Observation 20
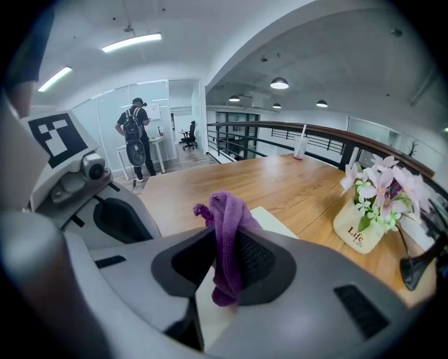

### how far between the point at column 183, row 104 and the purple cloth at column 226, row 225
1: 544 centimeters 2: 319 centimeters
1: 544 centimeters

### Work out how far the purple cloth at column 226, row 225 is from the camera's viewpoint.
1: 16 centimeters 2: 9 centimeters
2: 9 centimeters

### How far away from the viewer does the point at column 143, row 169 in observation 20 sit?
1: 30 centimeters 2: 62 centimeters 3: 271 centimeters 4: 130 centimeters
3: 271 centimeters

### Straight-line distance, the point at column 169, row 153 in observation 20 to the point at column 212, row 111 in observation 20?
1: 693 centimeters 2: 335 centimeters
2: 335 centimeters

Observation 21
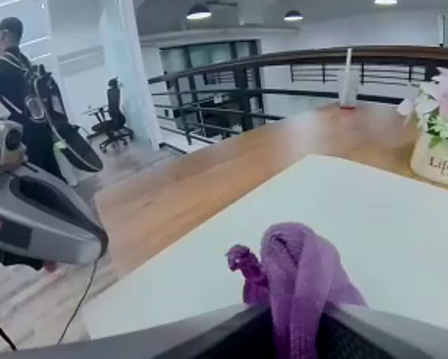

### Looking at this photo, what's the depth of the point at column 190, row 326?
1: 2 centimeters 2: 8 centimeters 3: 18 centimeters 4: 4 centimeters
2: 8 centimeters

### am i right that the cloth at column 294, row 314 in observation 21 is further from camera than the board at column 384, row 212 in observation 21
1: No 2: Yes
1: No

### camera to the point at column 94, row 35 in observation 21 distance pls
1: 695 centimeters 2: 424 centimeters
2: 424 centimeters

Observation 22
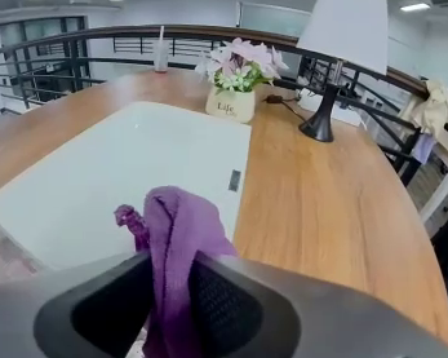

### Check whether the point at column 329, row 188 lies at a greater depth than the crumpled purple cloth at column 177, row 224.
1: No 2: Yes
2: Yes

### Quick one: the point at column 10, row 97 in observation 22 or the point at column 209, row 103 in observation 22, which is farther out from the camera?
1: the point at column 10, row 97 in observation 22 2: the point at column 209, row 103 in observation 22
1: the point at column 10, row 97 in observation 22

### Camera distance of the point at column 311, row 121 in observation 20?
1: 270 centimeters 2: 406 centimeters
2: 406 centimeters

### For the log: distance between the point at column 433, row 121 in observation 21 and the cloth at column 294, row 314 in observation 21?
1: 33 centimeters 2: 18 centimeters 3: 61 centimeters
1: 33 centimeters

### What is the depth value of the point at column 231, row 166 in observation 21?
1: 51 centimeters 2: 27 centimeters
1: 51 centimeters

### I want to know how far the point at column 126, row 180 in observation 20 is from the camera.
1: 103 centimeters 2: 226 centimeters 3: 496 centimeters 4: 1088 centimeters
2: 226 centimeters

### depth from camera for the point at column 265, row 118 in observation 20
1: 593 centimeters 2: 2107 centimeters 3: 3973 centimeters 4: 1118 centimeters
1: 593 centimeters

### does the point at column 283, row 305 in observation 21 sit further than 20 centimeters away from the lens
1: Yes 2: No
2: No

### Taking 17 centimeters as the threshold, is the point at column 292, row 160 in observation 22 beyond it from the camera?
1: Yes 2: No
1: Yes

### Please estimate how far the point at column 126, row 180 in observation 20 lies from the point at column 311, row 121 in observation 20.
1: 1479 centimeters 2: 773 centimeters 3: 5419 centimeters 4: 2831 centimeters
2: 773 centimeters

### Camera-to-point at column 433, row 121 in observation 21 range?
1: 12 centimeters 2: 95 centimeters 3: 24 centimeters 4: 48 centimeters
3: 24 centimeters

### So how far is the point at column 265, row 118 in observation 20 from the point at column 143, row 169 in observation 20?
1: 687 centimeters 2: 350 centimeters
1: 687 centimeters

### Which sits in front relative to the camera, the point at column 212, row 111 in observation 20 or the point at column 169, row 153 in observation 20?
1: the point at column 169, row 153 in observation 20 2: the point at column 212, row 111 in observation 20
1: the point at column 169, row 153 in observation 20

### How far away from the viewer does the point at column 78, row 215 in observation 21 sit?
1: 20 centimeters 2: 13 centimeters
1: 20 centimeters

